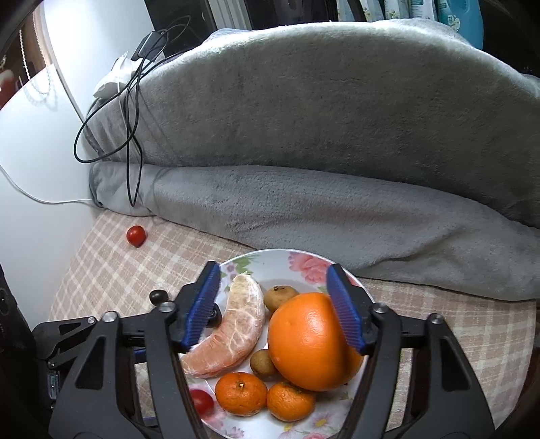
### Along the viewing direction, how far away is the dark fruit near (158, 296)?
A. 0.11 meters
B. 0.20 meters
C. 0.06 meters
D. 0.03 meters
B

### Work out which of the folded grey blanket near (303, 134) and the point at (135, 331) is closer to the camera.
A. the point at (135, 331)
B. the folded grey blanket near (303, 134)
A

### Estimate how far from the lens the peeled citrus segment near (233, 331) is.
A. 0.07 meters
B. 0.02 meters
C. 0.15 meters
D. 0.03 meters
C

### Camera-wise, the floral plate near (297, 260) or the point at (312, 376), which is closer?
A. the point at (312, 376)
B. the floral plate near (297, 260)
A

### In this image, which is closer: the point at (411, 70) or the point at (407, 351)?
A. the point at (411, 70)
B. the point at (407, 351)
A

